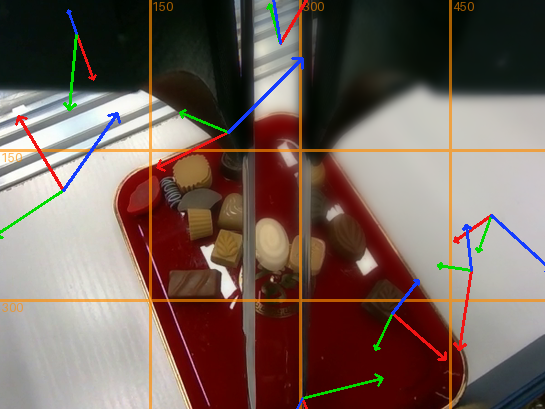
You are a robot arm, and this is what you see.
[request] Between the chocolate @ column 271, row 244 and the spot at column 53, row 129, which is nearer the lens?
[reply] The chocolate @ column 271, row 244
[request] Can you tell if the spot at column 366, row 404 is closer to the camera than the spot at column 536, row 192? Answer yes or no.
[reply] Yes
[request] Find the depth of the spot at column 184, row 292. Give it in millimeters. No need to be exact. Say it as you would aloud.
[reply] Two hundred forty-one millimetres
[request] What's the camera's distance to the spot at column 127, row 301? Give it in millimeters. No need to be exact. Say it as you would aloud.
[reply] Two hundred fifty-four millimetres
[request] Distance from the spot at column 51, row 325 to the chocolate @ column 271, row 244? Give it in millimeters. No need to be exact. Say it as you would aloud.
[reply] One hundred sixty-two millimetres
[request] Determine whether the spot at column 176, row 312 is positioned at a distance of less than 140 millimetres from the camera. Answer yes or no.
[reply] No
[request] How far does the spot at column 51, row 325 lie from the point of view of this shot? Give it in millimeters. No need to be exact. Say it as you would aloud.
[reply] Two hundred forty-six millimetres
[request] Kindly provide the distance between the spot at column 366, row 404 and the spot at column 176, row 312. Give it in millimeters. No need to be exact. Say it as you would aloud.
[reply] One hundred thirty-eight millimetres
